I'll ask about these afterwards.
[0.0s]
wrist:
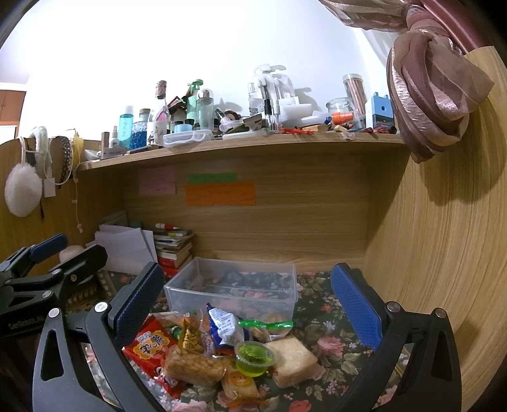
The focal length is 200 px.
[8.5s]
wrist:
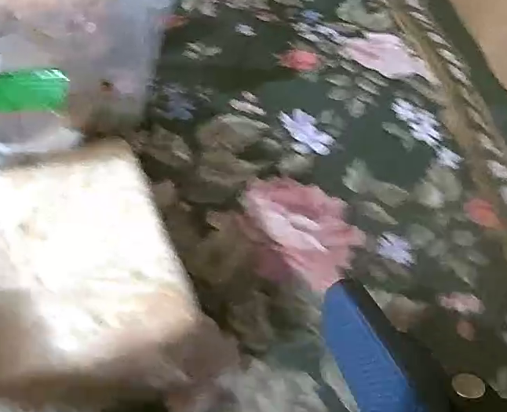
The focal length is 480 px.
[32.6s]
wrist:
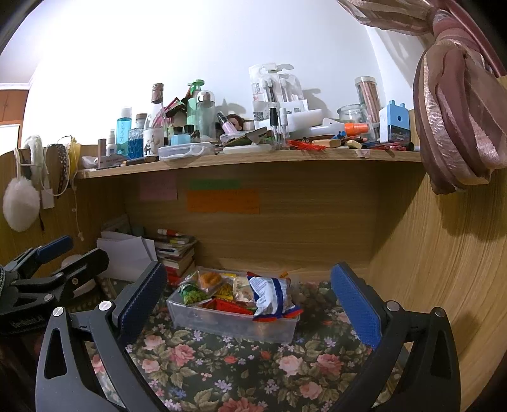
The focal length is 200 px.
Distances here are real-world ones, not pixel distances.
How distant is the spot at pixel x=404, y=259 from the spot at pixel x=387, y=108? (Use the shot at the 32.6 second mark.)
The distance separating the spot at pixel x=387, y=108 and the spot at pixel x=404, y=259 is roughly 28.5 centimetres.
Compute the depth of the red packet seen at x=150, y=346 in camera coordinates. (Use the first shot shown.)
The z-distance from the camera to the red packet seen at x=150, y=346 is 20.1 centimetres.
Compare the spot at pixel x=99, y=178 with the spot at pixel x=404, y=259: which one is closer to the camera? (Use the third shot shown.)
For the spot at pixel x=99, y=178 versus the spot at pixel x=404, y=259, closer to the camera is the spot at pixel x=404, y=259.
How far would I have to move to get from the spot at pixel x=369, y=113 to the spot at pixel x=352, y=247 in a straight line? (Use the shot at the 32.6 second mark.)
The estimated distance from the spot at pixel x=352, y=247 to the spot at pixel x=369, y=113 is 34.2 centimetres.
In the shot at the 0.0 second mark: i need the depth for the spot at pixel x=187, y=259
Measured from the camera, the spot at pixel x=187, y=259 is 54.4 centimetres away.
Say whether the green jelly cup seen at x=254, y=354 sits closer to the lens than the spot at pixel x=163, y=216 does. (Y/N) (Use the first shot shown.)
Y.
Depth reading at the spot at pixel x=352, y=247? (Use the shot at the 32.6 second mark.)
The scene depth at the spot at pixel x=352, y=247 is 46.8 centimetres.
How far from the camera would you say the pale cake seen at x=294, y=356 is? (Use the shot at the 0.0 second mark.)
The depth of the pale cake seen at x=294, y=356 is 21.1 centimetres.
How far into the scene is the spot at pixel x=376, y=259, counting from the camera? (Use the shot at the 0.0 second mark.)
The depth of the spot at pixel x=376, y=259 is 40.7 centimetres.
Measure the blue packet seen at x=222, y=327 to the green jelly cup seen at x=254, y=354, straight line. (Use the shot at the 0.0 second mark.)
distance from the blue packet seen at x=222, y=327 to the green jelly cup seen at x=254, y=354 is roughly 7.2 centimetres
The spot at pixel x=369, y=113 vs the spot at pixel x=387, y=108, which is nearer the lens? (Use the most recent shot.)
In the comparison between the spot at pixel x=369, y=113 and the spot at pixel x=387, y=108, the closer to the camera is the spot at pixel x=387, y=108.
